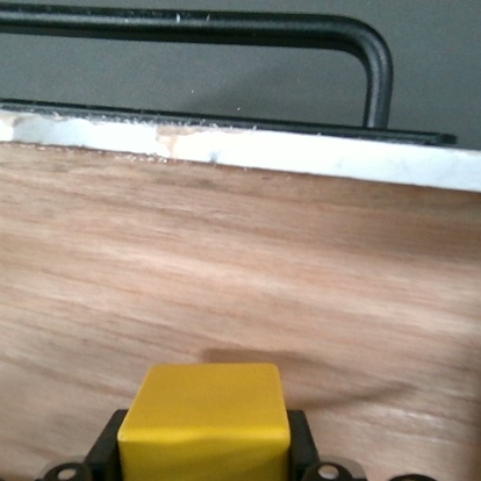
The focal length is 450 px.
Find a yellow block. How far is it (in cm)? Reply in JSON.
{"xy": [205, 436], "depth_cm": 12.6}
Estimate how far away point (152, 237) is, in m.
0.191
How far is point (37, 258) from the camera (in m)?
0.204
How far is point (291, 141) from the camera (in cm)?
10.6
